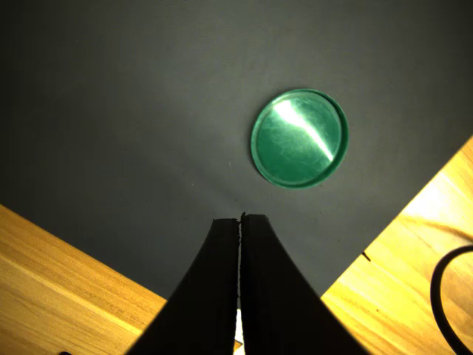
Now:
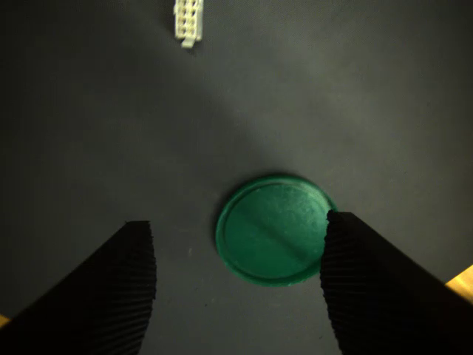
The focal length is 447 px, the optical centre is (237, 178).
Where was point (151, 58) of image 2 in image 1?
out of view
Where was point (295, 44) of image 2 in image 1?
out of view
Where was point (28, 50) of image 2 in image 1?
out of view
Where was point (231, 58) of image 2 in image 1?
out of view
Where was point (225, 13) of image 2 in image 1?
out of view
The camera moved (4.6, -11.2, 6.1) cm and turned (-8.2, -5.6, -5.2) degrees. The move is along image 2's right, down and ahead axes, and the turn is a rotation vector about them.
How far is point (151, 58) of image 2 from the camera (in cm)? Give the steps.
Match in image 1: out of view, so can't triangulate
Estimated depth ≈ 23.7 cm
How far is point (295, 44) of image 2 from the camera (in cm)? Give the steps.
Match in image 1: out of view, so can't triangulate
Estimated depth ≈ 23.7 cm
